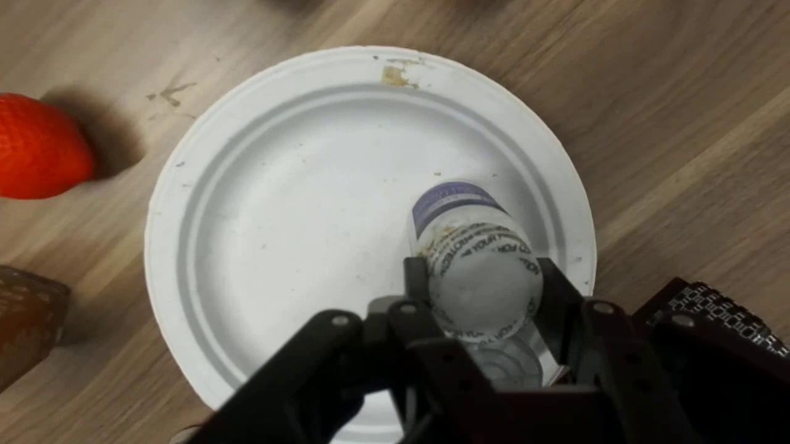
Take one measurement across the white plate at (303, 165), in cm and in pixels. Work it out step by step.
Actual span ≈ 19.9 cm
Edge pixels: (146, 266), (558, 140)
Span in pixels = √((558 - 146)² + (266 - 140)²) = 431 px
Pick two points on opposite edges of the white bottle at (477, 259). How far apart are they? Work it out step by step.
Actual span ≈ 3.5 cm
Edge pixels: (429, 276), (527, 242)
Span in pixels = √((527 - 429)² + (276 - 242)²) = 104 px
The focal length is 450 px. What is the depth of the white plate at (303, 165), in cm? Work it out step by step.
Distance = focal length · actual span / span in pixels = 450 · 19.9 / 431 = 20.8 cm
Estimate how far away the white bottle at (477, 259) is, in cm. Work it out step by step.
Distance = focal length · actual span / span in pixels = 450 · 3.5 / 104 = 15.1 cm
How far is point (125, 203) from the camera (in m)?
0.228
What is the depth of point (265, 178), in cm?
21.9
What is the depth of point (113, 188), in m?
0.226
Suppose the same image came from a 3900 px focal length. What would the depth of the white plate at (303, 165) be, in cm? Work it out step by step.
Distance = focal length · actual span / span in pixels = 3900 · 19.9 / 431 = 180.1 cm
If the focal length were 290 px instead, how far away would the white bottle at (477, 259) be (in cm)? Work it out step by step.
Distance = focal length · actual span / span in pixels = 290 · 3.5 / 104 = 9.8 cm
